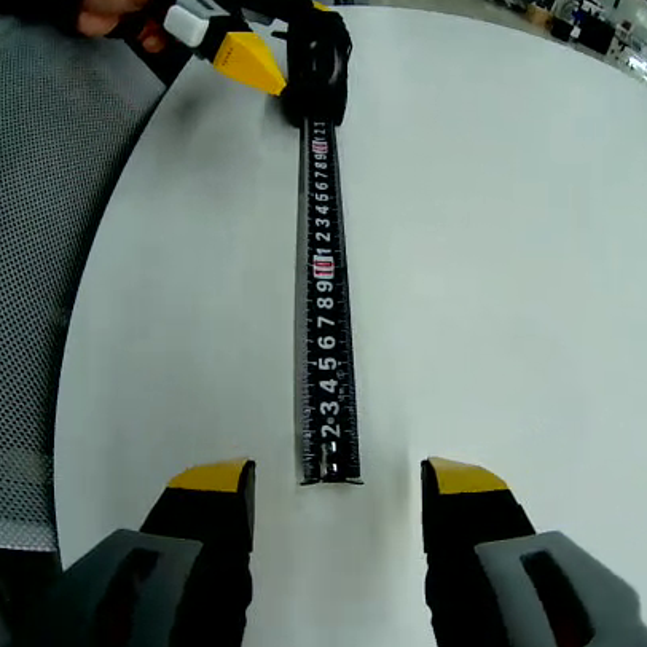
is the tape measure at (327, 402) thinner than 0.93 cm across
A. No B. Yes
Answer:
A
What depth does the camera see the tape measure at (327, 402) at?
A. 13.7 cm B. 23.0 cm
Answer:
A
